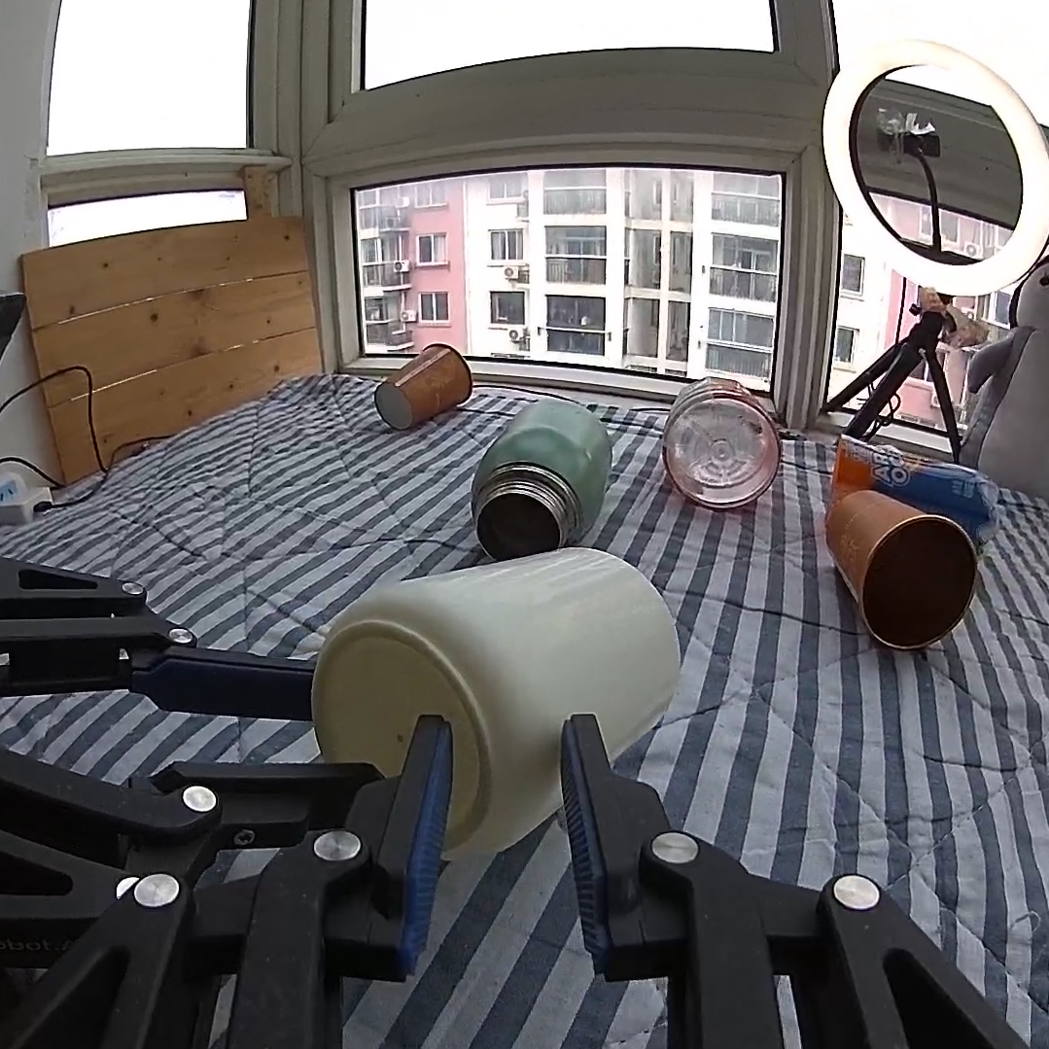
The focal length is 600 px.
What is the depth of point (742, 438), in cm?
38.0
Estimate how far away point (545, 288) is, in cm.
74.9
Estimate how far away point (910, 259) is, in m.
0.417
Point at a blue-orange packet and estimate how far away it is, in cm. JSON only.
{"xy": [957, 493], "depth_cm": 30.5}
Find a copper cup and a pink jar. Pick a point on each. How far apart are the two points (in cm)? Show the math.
Copper cup: at (433, 383), depth ≈ 56.7 cm
Pink jar: at (719, 436), depth ≈ 38.5 cm
Gap in the image plane ≈ 23.7 cm
Depth gap = 56.7 − 38.5 = 18.2 cm
Total distance = √(gap in the image plane² + depth gap²) = √(23.7² + 18.2²) = 29.9 cm
